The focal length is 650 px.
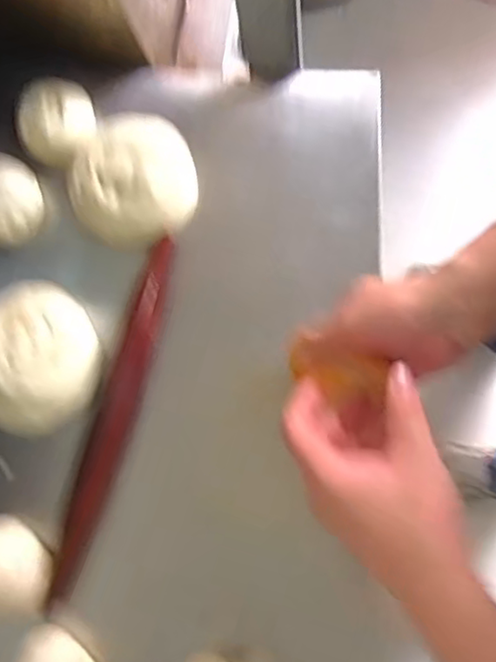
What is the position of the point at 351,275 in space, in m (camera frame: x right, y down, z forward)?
(0.109, -0.058, 0.674)

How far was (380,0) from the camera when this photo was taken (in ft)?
5.259

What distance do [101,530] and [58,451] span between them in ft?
0.281

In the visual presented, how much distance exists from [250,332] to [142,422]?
14.2 centimetres

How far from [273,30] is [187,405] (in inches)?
15.04

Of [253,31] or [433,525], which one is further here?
[253,31]

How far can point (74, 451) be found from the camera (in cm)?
64.4

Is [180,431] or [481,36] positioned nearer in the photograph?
[180,431]

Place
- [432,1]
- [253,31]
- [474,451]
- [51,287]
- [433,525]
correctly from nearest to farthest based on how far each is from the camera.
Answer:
1. [433,525]
2. [253,31]
3. [51,287]
4. [474,451]
5. [432,1]

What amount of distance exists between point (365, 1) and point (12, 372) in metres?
1.434

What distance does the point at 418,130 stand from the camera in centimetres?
173.6

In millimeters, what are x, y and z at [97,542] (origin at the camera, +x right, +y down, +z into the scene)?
(-139, 195, 652)

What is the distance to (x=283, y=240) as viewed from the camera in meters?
0.670

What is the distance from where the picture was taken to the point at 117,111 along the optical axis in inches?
25.82

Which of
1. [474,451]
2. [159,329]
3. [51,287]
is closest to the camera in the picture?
[51,287]

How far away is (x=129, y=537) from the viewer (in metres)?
0.664

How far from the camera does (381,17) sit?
1.619m

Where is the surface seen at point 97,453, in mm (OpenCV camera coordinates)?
(-145, 116, 669)

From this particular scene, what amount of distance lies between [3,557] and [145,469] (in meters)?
0.143

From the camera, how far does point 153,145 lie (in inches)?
24.44

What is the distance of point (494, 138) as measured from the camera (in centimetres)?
176.1

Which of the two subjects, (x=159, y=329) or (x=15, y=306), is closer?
(x=15, y=306)

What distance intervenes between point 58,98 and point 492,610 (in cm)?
55.5
